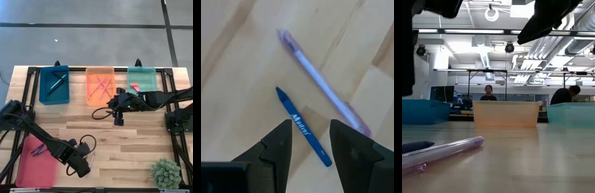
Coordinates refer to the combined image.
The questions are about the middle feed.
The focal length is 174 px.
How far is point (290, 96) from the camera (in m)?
0.161
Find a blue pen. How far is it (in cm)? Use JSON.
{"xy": [302, 126], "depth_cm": 15.9}
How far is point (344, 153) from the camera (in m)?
0.082
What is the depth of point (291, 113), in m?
0.157
